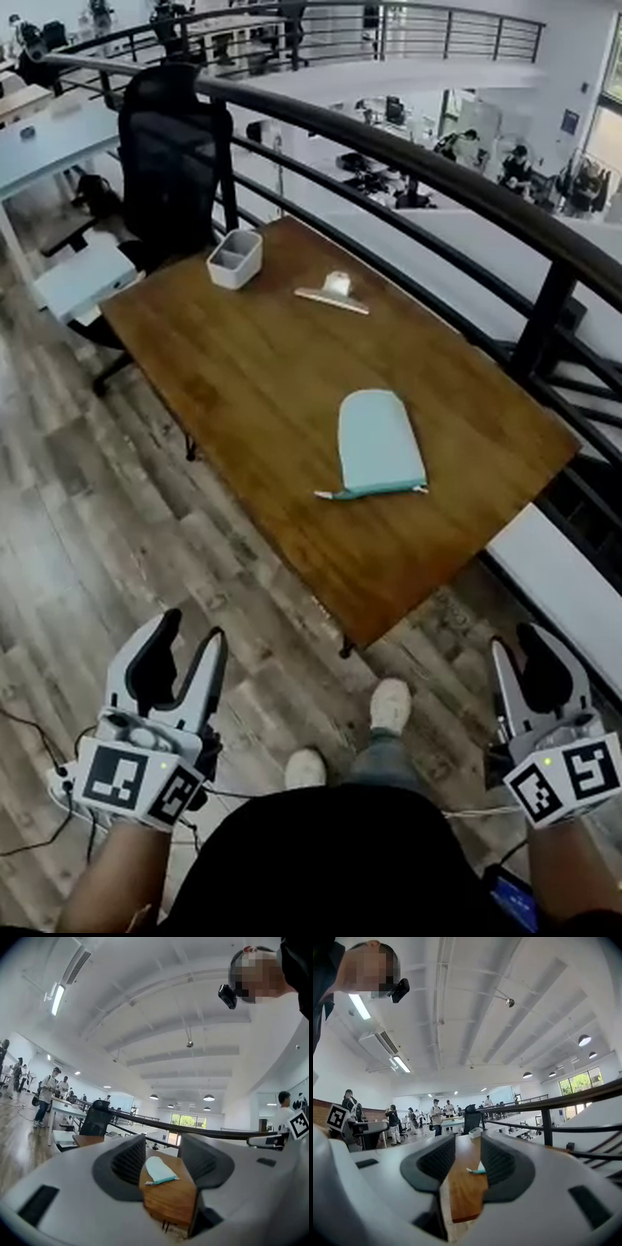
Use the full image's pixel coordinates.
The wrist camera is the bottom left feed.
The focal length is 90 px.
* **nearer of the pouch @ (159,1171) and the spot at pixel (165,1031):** The pouch @ (159,1171).
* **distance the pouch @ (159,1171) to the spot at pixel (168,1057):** 4.0 m.
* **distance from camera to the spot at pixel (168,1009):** 1.9 m.
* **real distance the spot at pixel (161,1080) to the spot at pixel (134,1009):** 4.3 m.
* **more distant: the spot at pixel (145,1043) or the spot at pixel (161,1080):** The spot at pixel (161,1080).
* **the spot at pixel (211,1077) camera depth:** 4.0 m.
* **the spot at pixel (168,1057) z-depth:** 3.8 m.
